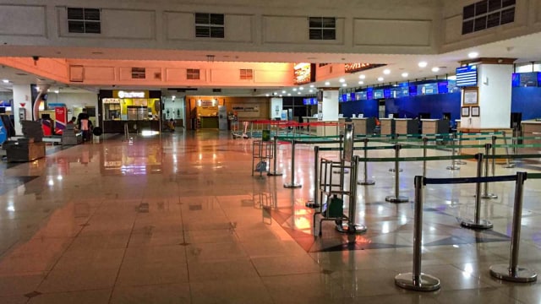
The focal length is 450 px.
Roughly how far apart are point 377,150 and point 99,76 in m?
17.5

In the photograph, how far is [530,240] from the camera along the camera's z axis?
18.6 ft

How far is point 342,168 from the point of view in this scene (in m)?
6.07

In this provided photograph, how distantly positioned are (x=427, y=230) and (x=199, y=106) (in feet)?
133

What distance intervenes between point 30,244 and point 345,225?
4092mm

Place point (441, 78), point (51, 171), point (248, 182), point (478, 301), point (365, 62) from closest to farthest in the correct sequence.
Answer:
point (478, 301) → point (248, 182) → point (51, 171) → point (365, 62) → point (441, 78)

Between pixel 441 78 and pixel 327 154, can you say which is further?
pixel 441 78

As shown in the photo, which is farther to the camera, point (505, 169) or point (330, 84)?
point (330, 84)

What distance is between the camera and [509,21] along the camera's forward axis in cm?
1100

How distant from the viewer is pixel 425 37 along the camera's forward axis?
13.9m

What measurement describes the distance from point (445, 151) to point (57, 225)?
15657 mm

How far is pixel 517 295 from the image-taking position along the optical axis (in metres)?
3.96

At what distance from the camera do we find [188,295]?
3.95m

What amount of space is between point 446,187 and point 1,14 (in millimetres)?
11948

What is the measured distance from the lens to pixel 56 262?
481cm

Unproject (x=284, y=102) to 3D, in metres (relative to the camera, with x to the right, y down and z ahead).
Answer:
(1.51, -5.36, 48.25)

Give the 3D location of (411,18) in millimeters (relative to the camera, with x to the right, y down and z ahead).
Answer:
(4349, -4140, 13766)

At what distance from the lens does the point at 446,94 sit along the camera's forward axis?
25391 millimetres

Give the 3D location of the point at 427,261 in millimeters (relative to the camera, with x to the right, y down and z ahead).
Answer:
(1719, 1200, 4883)

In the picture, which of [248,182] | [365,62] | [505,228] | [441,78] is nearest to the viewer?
[505,228]

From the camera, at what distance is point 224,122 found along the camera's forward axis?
137 ft

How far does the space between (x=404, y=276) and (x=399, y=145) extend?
4593 millimetres

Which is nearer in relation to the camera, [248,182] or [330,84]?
[248,182]
